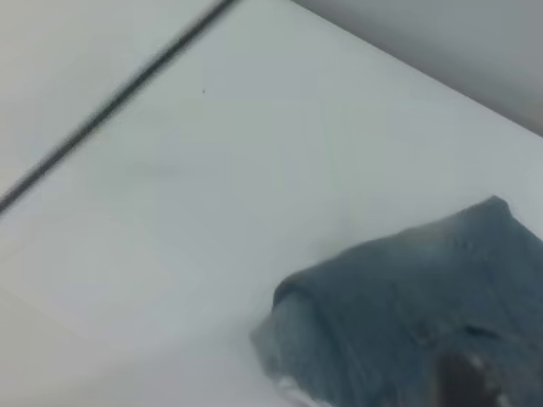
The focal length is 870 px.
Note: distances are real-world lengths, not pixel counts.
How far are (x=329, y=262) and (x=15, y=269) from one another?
0.912 ft

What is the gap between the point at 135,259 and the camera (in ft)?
2.534

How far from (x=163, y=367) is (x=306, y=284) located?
136 mm

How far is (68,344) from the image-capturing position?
718 millimetres

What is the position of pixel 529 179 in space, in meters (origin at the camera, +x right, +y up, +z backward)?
(0.241, 0.023, -0.822)

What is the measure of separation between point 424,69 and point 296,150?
213 millimetres

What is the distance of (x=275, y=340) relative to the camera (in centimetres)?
67.0

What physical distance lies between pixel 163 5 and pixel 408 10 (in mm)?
285

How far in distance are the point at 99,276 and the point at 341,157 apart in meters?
0.258

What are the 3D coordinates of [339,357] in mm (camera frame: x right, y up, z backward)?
(50, -113, -646)

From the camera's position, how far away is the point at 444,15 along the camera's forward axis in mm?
904

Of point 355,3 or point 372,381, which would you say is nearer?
point 372,381

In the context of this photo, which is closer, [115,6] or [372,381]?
[372,381]

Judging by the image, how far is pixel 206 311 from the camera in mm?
735

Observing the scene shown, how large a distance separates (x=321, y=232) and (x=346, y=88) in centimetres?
19.3

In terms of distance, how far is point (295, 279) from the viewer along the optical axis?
2.245 feet

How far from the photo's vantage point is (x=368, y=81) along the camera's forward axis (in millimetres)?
915

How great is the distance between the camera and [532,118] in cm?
91.7

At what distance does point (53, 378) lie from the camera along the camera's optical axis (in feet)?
2.294

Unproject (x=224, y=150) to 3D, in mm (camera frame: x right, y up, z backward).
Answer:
(-46, 53, -860)

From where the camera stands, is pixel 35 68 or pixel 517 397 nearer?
pixel 517 397
